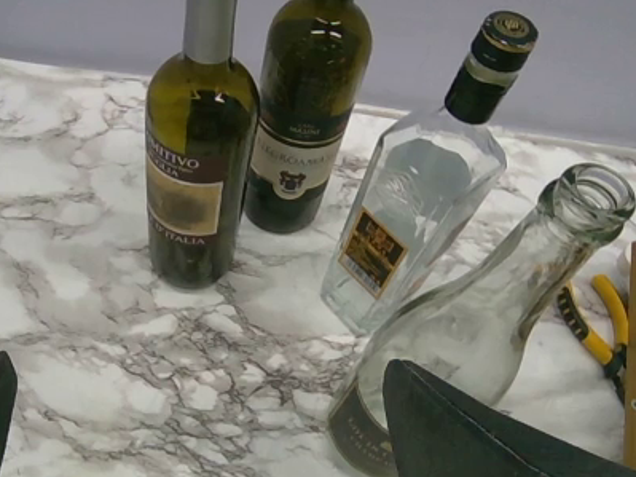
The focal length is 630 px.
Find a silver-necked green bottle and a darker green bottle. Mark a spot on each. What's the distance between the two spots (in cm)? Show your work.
Silver-necked green bottle: pixel (198, 176), depth ≈ 40.9 cm
Darker green bottle: pixel (305, 96), depth ≈ 44.1 cm
Gap across the image ≈ 9.7 cm
Depth gap = 44.1 - 40.9 = 3.2 cm
Distance = sqrt(gap across the image^2 + depth gap^2) = sqrt(9.7^2 + 3.2^2) = 10.2 cm
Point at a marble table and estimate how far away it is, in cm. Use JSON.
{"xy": [110, 431], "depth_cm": 47.4}
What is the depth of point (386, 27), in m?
0.606
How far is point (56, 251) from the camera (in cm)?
55.0
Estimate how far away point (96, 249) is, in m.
0.555
